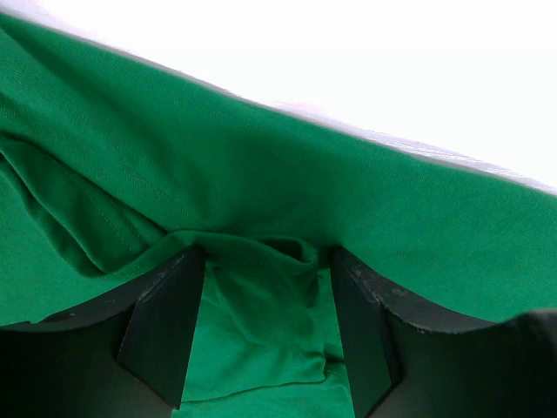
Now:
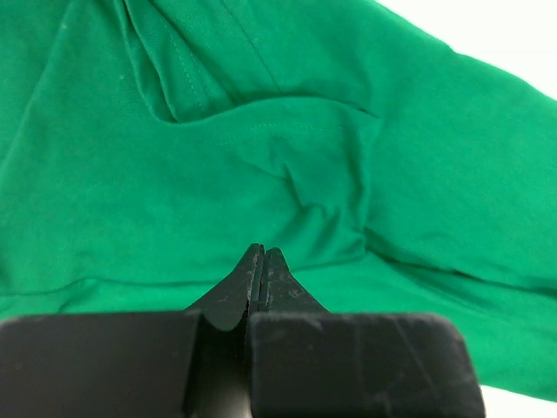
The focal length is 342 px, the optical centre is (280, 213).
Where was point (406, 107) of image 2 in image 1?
[366, 224]
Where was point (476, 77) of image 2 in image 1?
[450, 181]
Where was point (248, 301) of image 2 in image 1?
on the gripper
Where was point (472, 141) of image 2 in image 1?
[464, 249]
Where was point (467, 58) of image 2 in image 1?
[431, 163]
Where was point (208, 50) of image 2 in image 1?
[127, 204]
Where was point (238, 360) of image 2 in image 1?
on the gripper
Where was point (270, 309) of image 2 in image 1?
on the gripper
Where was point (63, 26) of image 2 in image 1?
out of view
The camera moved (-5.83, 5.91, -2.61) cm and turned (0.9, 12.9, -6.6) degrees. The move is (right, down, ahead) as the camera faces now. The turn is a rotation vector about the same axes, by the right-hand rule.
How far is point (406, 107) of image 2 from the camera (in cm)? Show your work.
Match in image 1: (366, 224)
Lens distortion: small
Corrected for the turn = (366, 224) rotated by (-0.9, -12.9, 6.6) degrees = (285, 234)
Disparity in y = 234 - 107 = 127 px
Pixels from centre = 234 - 213 = 21 px
Depth = (focal length * move down - pixels from centre * move ahead) / disparity = (342 * 5.91 - 21 * (-2.61)) / 127 = (2021.22 - (-54.81)) / 127 = 2076.03 / 127 = 16.3 cm
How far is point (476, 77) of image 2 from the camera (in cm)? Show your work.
Match in image 1: (450, 181)
Lens distortion: small
Corrected for the turn = (450, 181) rotated by (-0.9, -12.9, 6.6) degrees = (364, 203)
Disparity in y = 203 - 77 = 126 px
Pixels from centre = 203 - 213 = -10 px
Depth = (focal length * move down - pixels from centre * move ahead) / disparity = (342 * 5.91 - (-10) * (-2.61)) / 126 = (2021.22 - 26.1) / 126 = 1995.12 / 126 = 15.8 cm
